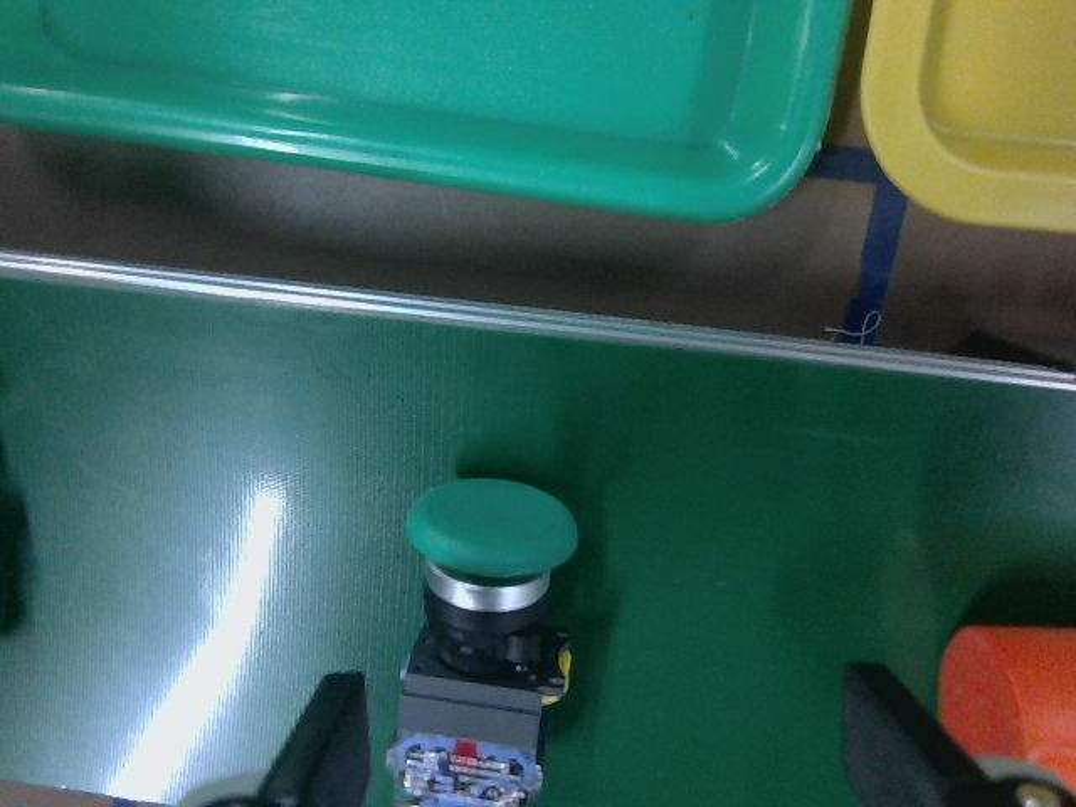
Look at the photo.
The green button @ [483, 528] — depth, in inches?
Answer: Looks like 6.7 inches.
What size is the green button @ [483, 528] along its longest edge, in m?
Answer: 0.037 meters.
